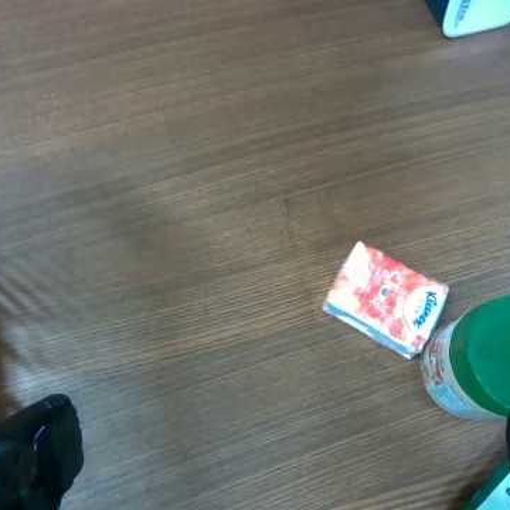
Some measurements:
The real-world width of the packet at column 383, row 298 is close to 2.9 in.
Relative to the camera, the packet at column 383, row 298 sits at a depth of 12.4 in.
